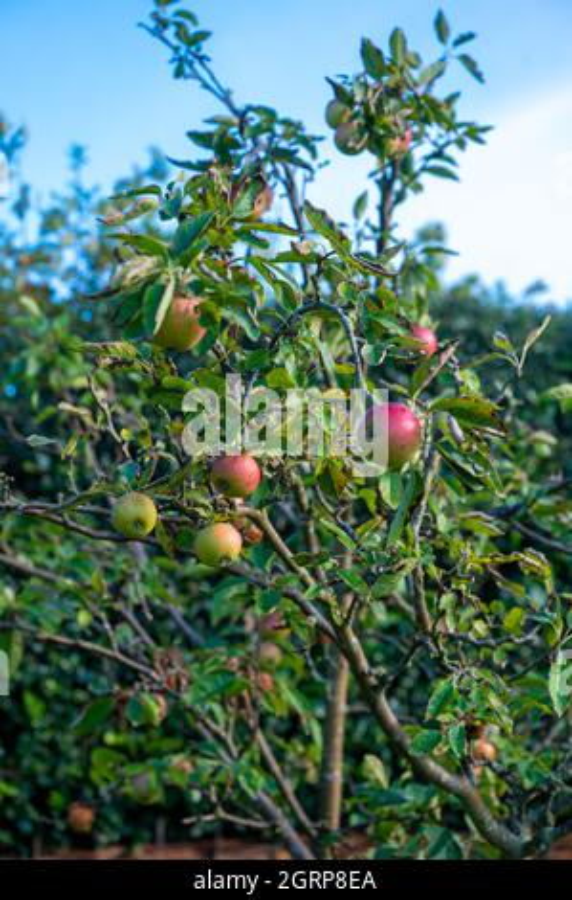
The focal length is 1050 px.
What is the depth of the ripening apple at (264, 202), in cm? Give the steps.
Opposite edges: (268, 185), (258, 217)
Actual size ≈ 8.1 cm
Size in the image = √((268 - 258)² + (217 - 185)²) = 34 px
Depth = focal length · actual size / size in the image = 1050 · 8.1 / 34 = 250.1 cm
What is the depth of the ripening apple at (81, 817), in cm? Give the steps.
Opposite edges: (81, 802), (81, 833)
Actual size ≈ 12.1 cm
Size in the image = 833 - 802 = 31 px
Depth = focal length · actual size / size in the image = 1050 · 12.1 / 31 = 409.8 cm
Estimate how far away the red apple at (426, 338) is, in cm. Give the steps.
Opposite edges: (415, 325), (433, 355)
Actual size ≈ 7.4 cm
Size in the image = √((433 - 415)² + (355 - 325)²) = 35 px
Depth = focal length · actual size / size in the image = 1050 · 7.4 / 35 = 222.0 cm
